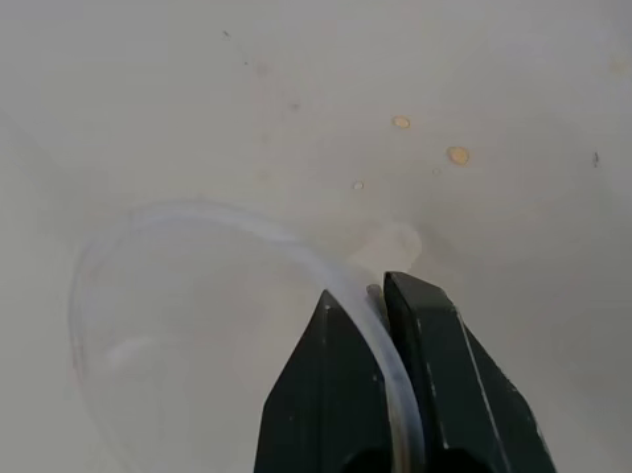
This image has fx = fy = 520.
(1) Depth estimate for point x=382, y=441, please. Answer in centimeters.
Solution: The depth is 5.8 centimeters.
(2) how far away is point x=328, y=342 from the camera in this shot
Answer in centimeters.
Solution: Around 6.9 centimeters.
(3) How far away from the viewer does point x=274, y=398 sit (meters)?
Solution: I'd say 0.066 meters.
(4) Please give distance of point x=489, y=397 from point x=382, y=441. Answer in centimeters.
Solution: approx 1.5 centimeters
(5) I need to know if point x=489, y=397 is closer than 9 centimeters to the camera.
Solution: Yes
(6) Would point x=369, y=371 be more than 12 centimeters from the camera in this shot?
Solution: No
